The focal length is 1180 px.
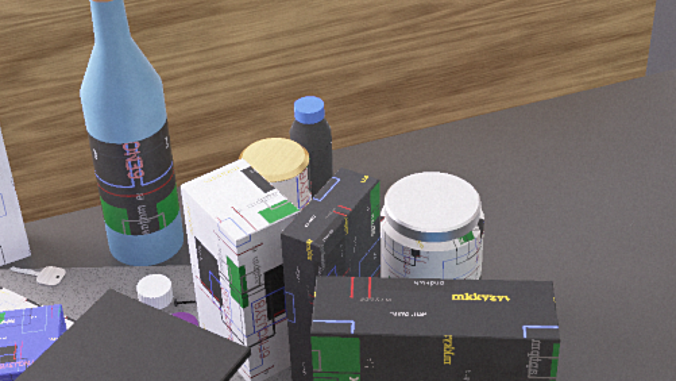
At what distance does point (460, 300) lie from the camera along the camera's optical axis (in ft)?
2.700

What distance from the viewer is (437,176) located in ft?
3.458

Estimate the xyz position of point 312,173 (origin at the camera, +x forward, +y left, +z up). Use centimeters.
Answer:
(121.3, 2.6, 1.7)

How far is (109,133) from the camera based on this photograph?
1062 mm

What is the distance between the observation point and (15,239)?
3.795ft

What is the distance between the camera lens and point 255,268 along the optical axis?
95.8cm

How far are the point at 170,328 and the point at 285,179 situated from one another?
0.917 feet

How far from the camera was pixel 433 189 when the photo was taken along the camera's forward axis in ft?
3.409

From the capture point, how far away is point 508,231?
1187mm

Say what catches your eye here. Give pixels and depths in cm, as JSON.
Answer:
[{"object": "jar", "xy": [432, 229], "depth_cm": 99.8}, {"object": "key", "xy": [45, 276], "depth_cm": 114.6}, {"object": "cap", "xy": [155, 291], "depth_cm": 110.7}]

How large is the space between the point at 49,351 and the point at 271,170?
1.076 feet

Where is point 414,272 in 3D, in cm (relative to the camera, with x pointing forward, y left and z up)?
(102.5, -6.6, -7.0)

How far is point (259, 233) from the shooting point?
0.940 metres

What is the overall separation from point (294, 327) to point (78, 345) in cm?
22.9
